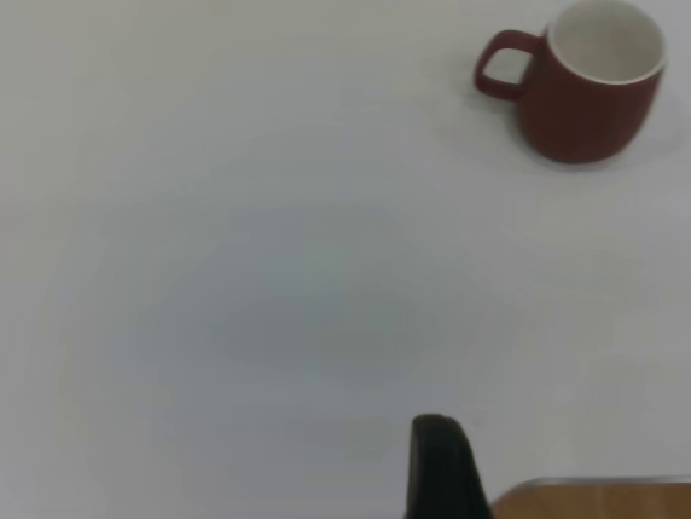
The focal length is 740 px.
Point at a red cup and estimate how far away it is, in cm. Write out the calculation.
Pixel: (585, 93)
Endpoints: (544, 33), (638, 129)
Span in the image = sqrt((638 - 544)**2 + (129 - 33)**2) = 134 px
True span ~ 9.8 cm
Distance from the camera = focal length * true span / span in the image = 740 * 9.8 / 134 = 54.1 cm
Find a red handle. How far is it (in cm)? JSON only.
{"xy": [510, 39], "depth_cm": 53.4}
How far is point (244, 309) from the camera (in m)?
0.526
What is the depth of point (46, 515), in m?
0.472
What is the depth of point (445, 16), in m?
0.635
